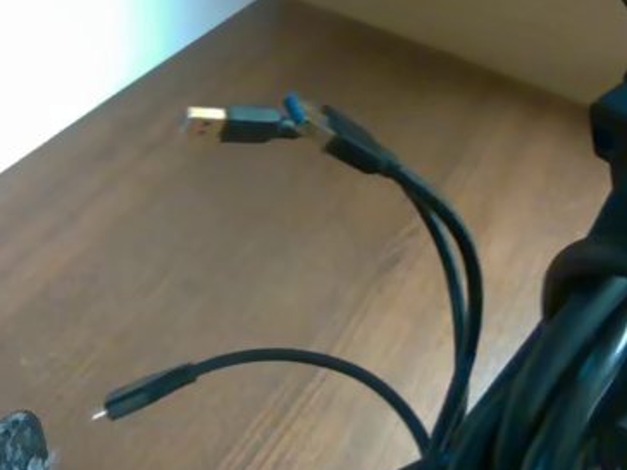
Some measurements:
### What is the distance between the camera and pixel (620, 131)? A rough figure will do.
about 13 cm

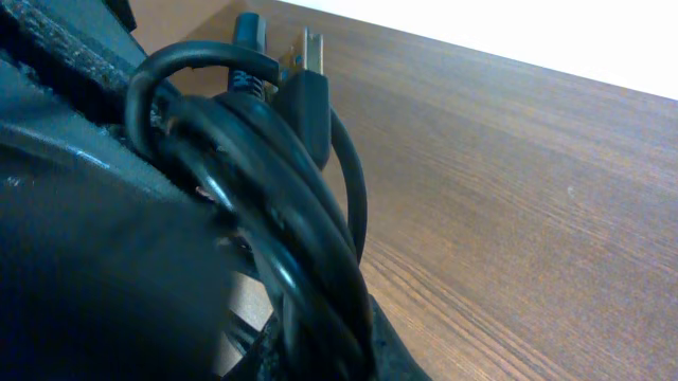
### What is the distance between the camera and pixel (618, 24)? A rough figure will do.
about 43 cm

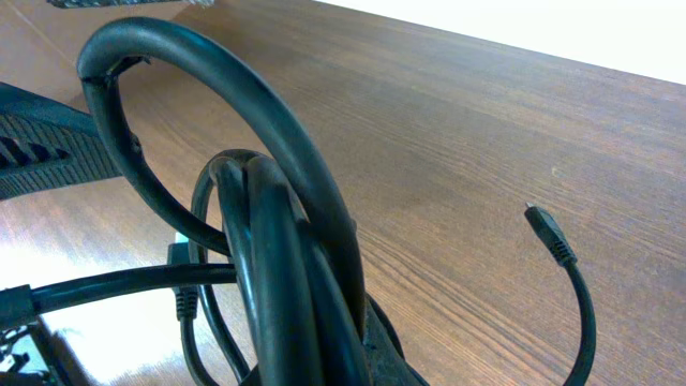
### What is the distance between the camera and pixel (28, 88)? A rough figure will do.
about 70 cm

